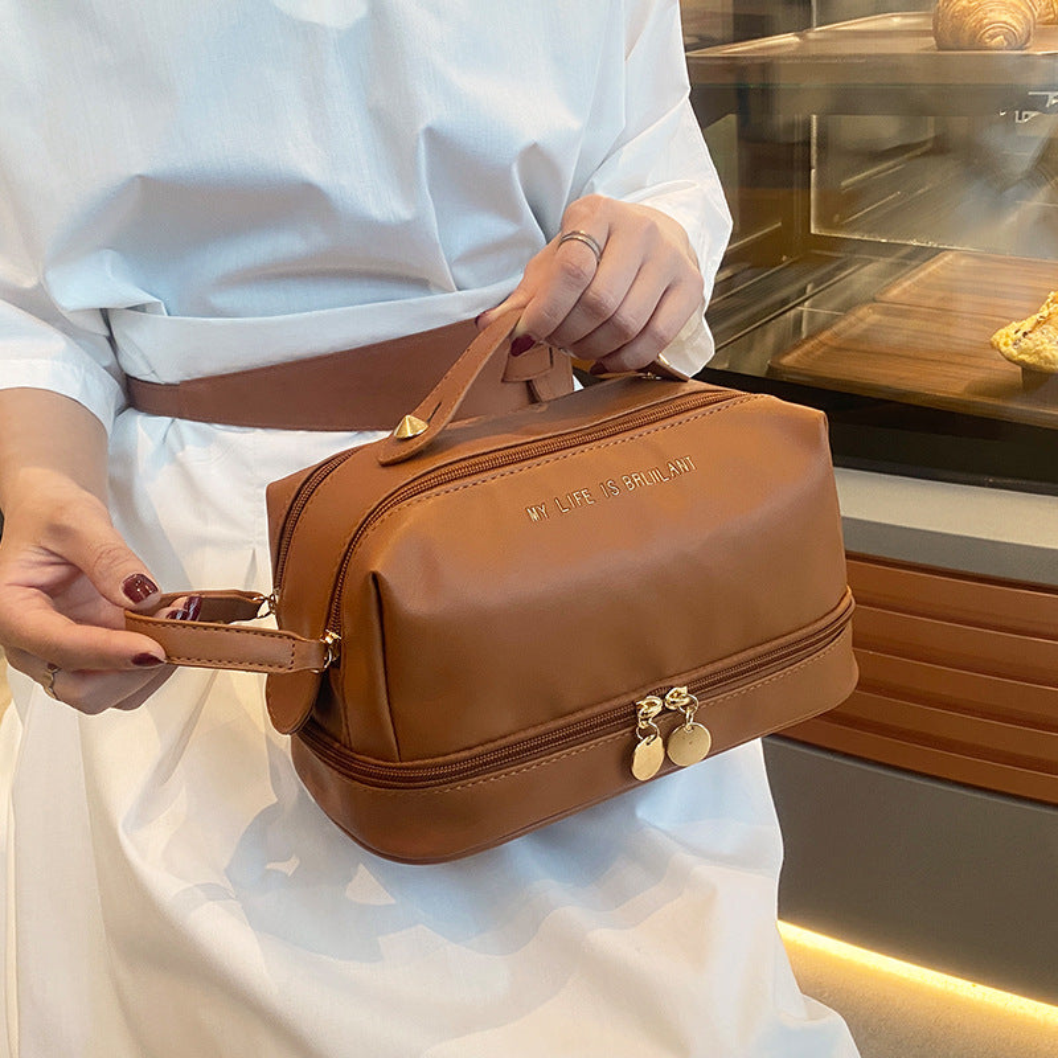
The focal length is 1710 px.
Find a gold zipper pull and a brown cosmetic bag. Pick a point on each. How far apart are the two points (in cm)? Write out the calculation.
Gold zipper pull: pixel (648, 739), depth ≈ 68.3 cm
Brown cosmetic bag: pixel (540, 603), depth ≈ 64.2 cm
Difference across the image ≈ 7.1 cm
Depth difference = 68.3 − 64.2 = 4.1 cm
Straight-line distance = √(difference across the image² + depth difference²) = √(7.1² + 4.1²) = 8.2 cm
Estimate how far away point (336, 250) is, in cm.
76.6
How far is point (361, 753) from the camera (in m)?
0.644
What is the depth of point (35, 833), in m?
0.741
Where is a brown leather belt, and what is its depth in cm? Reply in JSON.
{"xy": [356, 384], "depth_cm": 77.1}
